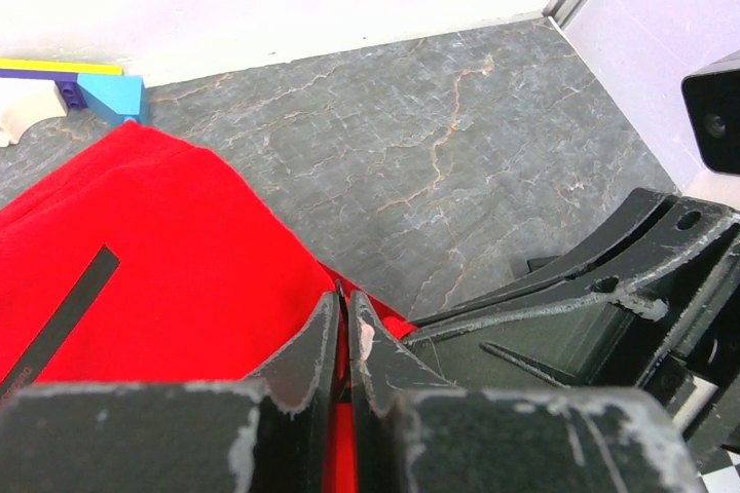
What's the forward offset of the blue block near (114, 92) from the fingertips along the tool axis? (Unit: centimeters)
23.9 cm

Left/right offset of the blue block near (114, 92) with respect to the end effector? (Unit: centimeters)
left: 18.4 cm

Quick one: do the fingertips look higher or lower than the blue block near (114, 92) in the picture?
lower

